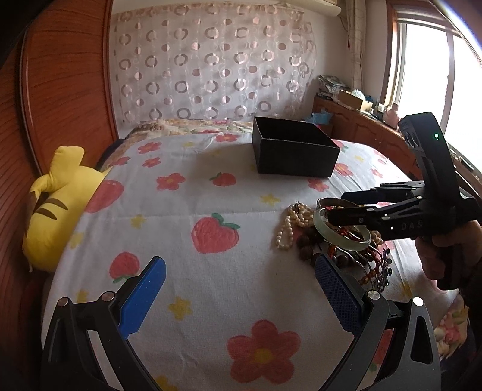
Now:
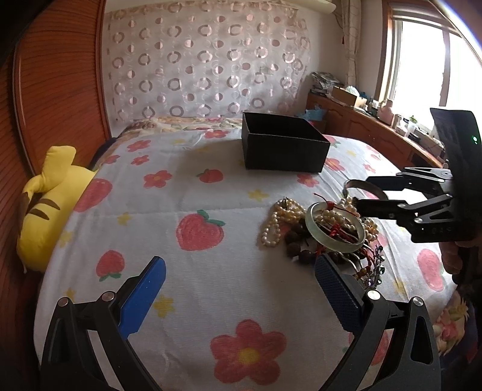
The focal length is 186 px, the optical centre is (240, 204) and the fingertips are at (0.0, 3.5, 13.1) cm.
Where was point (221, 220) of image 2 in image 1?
[236, 224]
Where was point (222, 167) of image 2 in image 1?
[234, 171]
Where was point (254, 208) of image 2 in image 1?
[267, 212]
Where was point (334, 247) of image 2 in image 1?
[343, 250]
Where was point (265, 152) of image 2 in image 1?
[278, 157]
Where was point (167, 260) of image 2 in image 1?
[183, 263]
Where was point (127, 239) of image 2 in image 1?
[141, 242]
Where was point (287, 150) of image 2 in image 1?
[299, 156]
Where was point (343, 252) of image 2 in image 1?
[352, 255]
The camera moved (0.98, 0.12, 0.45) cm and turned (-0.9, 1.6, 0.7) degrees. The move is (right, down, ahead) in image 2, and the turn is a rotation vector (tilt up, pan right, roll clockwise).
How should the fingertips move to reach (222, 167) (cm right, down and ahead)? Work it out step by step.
Match in image 1: (234, 171)
Lens distortion: small
With the camera's turn undone = (234, 171) rotated by (0.9, -1.6, -0.7) degrees = (228, 168)
Parallax in x = 228 - 222 = 6 px, too small to triangulate
Depth ≈ 27.5 cm
Right of the camera ≈ -2.8 cm
Down from the camera ≈ -5.6 cm
Offset = (right, down, depth) - fingertips = (-2.8, -5.6, 27.5) - (0.0, 3.5, 13.1) = (-2.8, -9.1, 14.4) cm
Between the fingers? no
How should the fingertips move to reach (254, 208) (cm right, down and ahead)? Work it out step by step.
Match in image 1: (267, 212)
Lens distortion: small
With the camera's turn undone = (267, 212) rotated by (0.9, -1.6, -0.7) degrees = (262, 209)
Parallax in x = 262 - 254 = 8 px, too small to triangulate
Depth ≈ 21.3 cm
Right of the camera = (x - centre x) × depth / focal length = (254 - 240) × 21.3 / 186 = 1.6 cm
Down from the camera = (y - centre y) × depth / focal length = (208 - 204) × 21.3 / 186 = 0.5 cm
Offset = (right, down, depth) - fingertips = (1.6, 0.5, 21.3) - (0.0, 3.5, 13.1) = (1.6, -3.0, 8.2) cm
Between the fingers? no
